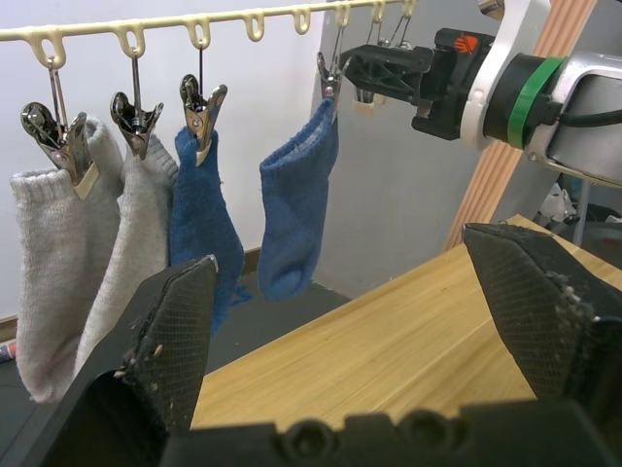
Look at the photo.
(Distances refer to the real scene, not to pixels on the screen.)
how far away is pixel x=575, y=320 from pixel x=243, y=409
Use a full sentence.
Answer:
Measured in 3D, the distance from pixel x=243, y=409 to pixel x=575, y=320 is 0.276 m.
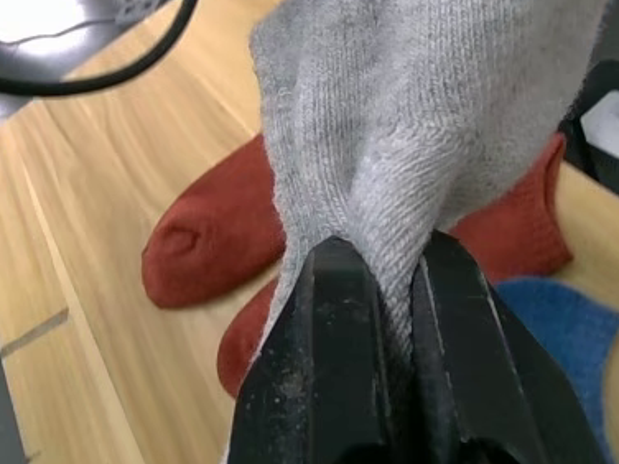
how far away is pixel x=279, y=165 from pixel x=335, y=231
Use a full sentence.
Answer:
Measured in 3D, the distance from pixel x=335, y=231 to pixel x=279, y=165 is 0.020 m.
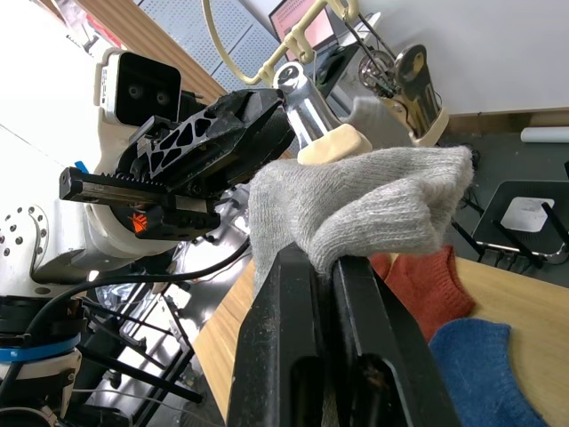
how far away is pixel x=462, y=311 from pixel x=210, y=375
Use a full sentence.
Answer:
Measured in 3D, the distance from pixel x=210, y=375 to pixel x=462, y=311 is 0.363 m.
